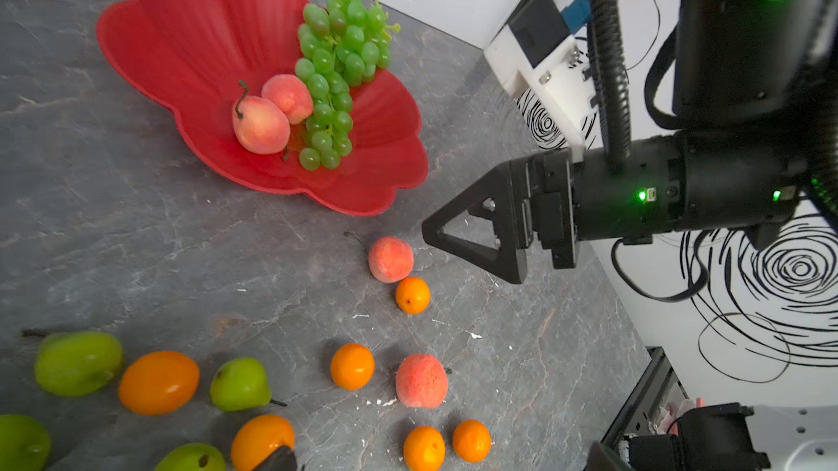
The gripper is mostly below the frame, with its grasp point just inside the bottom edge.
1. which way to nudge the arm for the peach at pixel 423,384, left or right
Going by the photo, left.
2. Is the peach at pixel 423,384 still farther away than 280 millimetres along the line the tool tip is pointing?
No.
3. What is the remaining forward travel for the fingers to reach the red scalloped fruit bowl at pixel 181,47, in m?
Roughly 0.242 metres ahead of the tips.
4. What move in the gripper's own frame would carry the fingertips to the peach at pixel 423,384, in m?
Shift 0.015 metres to the left, 0.092 metres down and 0.122 metres forward.
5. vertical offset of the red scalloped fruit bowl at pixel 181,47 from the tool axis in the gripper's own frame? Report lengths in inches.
Go 5.2 inches up.
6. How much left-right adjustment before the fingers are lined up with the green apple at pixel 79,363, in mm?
177 millimetres to the left, roughly.
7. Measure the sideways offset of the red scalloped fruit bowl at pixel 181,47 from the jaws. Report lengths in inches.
It comes to 8.3 inches to the left.
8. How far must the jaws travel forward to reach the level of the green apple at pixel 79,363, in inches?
Around 2.2 inches forward.
